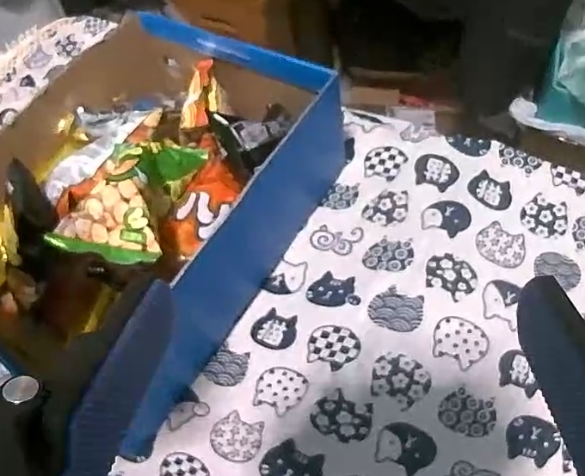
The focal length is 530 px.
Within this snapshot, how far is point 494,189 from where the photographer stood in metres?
0.41

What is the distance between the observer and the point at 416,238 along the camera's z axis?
0.40 metres

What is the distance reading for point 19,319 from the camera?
1.360ft

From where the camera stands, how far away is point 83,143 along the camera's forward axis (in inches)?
17.74

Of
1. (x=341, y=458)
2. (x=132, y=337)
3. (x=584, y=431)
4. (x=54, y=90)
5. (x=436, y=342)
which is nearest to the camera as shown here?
(x=584, y=431)

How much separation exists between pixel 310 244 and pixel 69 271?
194 mm

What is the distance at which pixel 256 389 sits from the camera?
14.52 inches

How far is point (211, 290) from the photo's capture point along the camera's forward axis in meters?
0.34

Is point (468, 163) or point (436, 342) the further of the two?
point (468, 163)

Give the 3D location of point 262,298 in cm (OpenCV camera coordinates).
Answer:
(-2.4, 4.8, 41.7)

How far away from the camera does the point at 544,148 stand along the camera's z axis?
0.54 m

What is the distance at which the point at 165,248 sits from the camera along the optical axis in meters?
0.36

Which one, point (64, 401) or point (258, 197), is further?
point (258, 197)

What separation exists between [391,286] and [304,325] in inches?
2.71

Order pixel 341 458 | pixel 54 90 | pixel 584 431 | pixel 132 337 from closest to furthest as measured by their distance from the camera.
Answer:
1. pixel 584 431
2. pixel 132 337
3. pixel 341 458
4. pixel 54 90

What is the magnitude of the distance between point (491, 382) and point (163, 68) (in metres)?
0.42

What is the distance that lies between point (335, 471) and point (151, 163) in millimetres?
240

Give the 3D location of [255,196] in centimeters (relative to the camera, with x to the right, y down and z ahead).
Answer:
(-2.4, -2.6, 34.1)

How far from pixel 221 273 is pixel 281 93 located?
166 mm

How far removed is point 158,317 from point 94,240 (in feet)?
0.75

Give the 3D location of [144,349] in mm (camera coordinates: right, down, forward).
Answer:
(-31, 24, 106)

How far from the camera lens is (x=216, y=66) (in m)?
0.45

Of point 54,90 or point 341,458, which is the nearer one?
point 341,458
